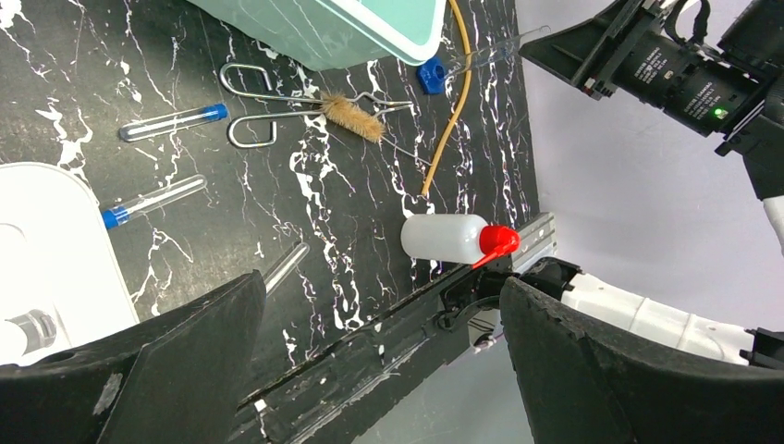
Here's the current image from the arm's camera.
Q: would 10 cm of forward travel leave the gripper short of the red cap
Return a boolean.
A: true
Q: How far left/right must the TCP travel to sit in line with the teal bin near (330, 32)? Report lengths in cm. Number only. Count left as positive.
A: +4.1
Q: What direction, left or right, puts the gripper in line with the red cap?
A: right
